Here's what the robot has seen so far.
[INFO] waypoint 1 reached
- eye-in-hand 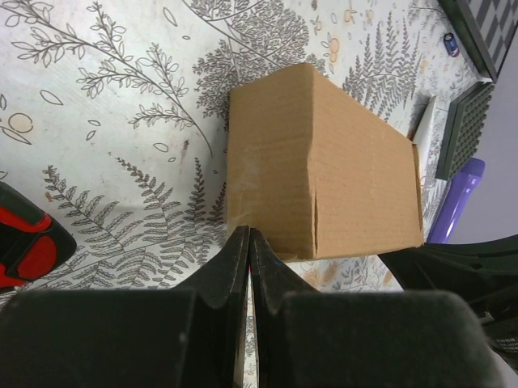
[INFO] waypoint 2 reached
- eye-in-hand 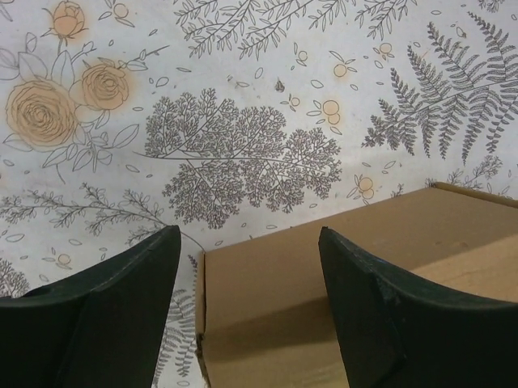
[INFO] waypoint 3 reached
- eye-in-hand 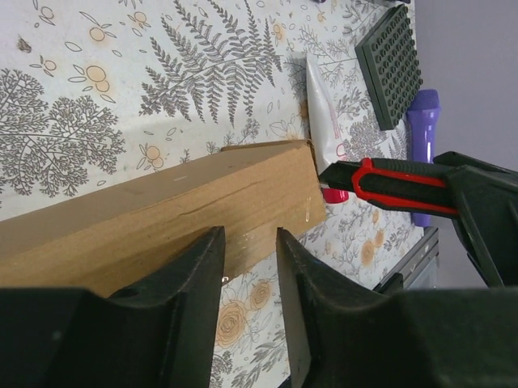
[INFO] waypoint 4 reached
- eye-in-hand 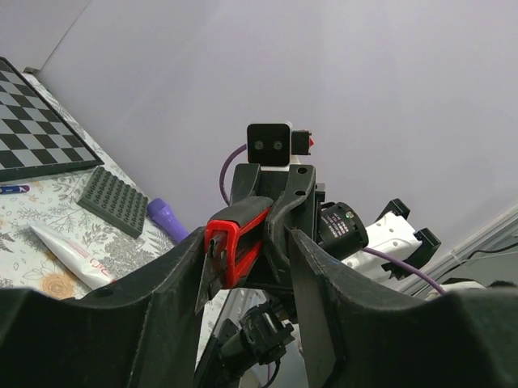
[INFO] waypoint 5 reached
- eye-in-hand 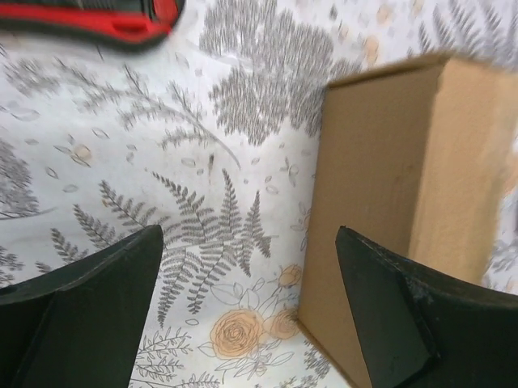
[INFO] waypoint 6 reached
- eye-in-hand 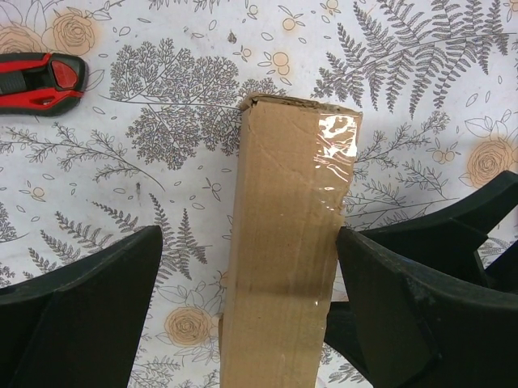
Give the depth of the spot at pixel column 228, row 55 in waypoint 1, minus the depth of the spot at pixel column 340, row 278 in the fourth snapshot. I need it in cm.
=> 8 centimeters
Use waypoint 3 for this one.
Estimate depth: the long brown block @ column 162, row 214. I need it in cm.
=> ~13 centimeters
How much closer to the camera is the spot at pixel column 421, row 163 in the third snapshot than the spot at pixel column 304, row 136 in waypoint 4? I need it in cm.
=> 11 centimeters
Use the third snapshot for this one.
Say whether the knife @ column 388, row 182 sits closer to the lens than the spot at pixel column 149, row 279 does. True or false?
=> False
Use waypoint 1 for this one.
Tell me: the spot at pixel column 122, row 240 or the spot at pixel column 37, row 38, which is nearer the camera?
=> The spot at pixel column 37, row 38
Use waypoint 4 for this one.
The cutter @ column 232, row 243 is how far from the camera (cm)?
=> ~12 centimeters
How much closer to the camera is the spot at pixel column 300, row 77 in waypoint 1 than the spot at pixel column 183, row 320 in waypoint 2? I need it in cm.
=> 8 centimeters
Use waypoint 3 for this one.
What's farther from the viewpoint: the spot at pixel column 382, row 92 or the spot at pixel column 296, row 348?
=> The spot at pixel column 382, row 92
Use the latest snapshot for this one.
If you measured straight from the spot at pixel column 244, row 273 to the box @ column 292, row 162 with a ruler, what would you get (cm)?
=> ~6 centimeters
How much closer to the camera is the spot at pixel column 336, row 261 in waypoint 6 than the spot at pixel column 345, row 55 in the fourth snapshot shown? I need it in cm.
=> 54 centimeters
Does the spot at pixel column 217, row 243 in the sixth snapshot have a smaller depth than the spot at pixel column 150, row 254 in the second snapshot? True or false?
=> False
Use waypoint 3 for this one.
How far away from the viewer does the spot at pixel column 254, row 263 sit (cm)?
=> ~16 centimeters
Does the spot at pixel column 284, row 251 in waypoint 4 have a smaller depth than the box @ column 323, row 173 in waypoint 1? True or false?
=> False
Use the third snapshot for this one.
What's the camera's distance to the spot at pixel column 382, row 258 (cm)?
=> ~50 centimeters
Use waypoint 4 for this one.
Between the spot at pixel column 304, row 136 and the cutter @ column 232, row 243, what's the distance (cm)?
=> ~21 centimeters
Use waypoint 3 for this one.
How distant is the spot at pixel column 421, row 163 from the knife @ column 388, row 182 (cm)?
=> ~2 centimeters
